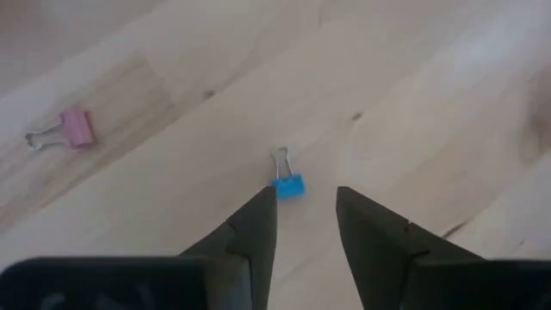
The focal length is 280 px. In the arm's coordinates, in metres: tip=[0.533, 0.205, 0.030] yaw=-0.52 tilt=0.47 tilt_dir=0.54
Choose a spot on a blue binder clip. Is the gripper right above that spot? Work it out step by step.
Blue binder clip: at (289, 185)
Spot straight below the gripper: (284, 196)
Offset right in the picture ~ 0.003 m
Offset up in the picture ~ 0.005 m
Picture right, in the arm's axes = (cos(yaw), sin(yaw)) = (cos(-0.52), sin(-0.52)) = (0.868, -0.497)
Picture up, in the arm's axes = (-sin(yaw), cos(yaw)) = (0.497, 0.868)
Move = offset right * picture right + offset up * picture up = 0.003 * (0.868, -0.497) + 0.005 * (0.497, 0.868) = (0.005, 0.003) m
New position = tip + move = (0.533, 0.205) + (0.005, 0.003) = (0.538, 0.208) m
Length of the move = sqrt(0.005**2 + 0.003**2) = 0.006 m
Lined up (within 0.02 m)? 0.006 < 0.02, so yes
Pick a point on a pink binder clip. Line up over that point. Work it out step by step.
Pink binder clip: at (73, 125)
Spot straight below the gripper: (284, 196)
Offset right in the picture ~ -0.089 m
Offset up in the picture ~ 0.030 m
Picture right, in the arm's axes = (cos(yaw), sin(yaw)) = (cos(-0.52), sin(-0.52)) = (0.868, -0.497)
Picture up, in the arm's axes = (-sin(yaw), cos(yaw)) = (0.497, 0.868)
Move = offset right * picture right + offset up * picture up = -0.089 * (0.868, -0.497) + 0.030 * (0.497, 0.868) = (-0.062, 0.070) m
New position = tip + move = (0.533, 0.205) + (-0.062, 0.070) = (0.471, 0.275) m
Length of the move = sqrt((-0.062)**2 + 0.070**2) = 0.094 m
Lined up already (within 0.02 m)? 0.094 >= 0.02, so no
